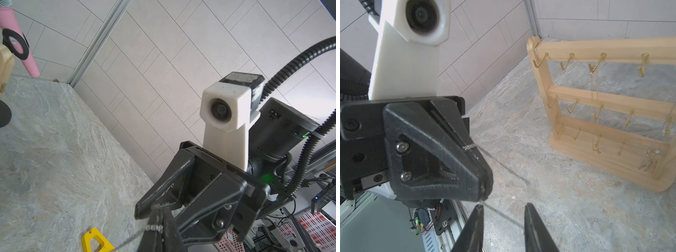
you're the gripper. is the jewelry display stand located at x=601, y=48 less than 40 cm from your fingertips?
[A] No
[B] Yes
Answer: B
